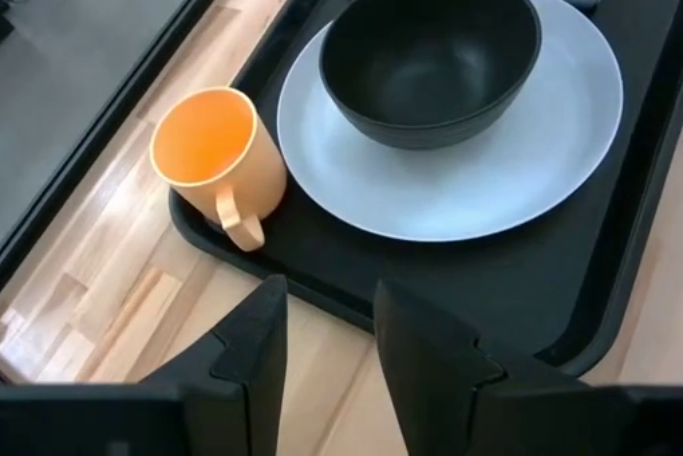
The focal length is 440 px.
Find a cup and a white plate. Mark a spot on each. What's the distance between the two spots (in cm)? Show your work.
Cup: pixel (217, 152), depth ≈ 37.0 cm
White plate: pixel (453, 193), depth ≈ 33.0 cm
Gap across the image ≈ 19.0 cm
Depth gap = 37.0 - 33.0 = 4.0 cm
Total distance = √(gap across the image² + depth gap²) = √(19.0² + 4.0²) = 19.4 cm
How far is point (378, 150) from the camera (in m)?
0.364
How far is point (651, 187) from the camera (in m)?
0.280
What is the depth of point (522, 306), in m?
0.289
